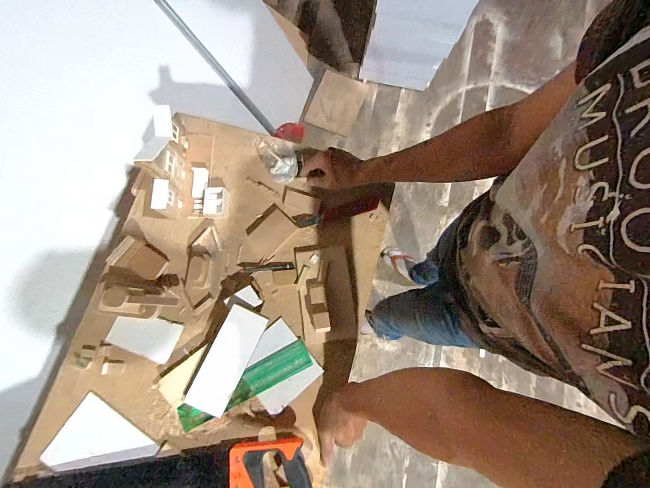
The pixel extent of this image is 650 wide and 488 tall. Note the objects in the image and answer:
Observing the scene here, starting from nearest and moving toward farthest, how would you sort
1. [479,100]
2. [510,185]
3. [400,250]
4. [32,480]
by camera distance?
[510,185]
[32,480]
[400,250]
[479,100]

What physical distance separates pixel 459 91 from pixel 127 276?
169.5cm

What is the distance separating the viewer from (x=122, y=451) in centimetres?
47.9

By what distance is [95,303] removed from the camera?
53.7 centimetres

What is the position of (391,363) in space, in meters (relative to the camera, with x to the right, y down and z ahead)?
(0.311, 0.563, 1.321)

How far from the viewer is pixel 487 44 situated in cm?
159.1

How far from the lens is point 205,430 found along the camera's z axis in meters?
0.50

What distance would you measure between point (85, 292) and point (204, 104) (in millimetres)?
749

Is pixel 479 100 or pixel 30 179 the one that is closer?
pixel 30 179

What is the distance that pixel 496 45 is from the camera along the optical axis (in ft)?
5.24

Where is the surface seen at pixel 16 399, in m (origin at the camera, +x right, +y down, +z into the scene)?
(-0.777, 0.391, 0.706)

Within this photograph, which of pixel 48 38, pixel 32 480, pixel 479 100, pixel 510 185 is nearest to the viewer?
pixel 510 185

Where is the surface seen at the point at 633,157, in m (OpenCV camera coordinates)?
(0.199, -0.056, 0.181)

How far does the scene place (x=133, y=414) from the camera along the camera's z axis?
0.50m

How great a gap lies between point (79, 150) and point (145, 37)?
40.4 centimetres

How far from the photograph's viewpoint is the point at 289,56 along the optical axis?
57.30 inches

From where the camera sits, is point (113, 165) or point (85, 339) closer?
point (85, 339)

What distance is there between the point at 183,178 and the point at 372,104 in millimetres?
1255

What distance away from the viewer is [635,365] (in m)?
0.17

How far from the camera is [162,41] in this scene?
0.91 meters

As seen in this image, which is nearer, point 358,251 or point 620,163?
point 620,163

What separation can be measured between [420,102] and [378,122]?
0.787ft

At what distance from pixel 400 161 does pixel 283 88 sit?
1358 millimetres
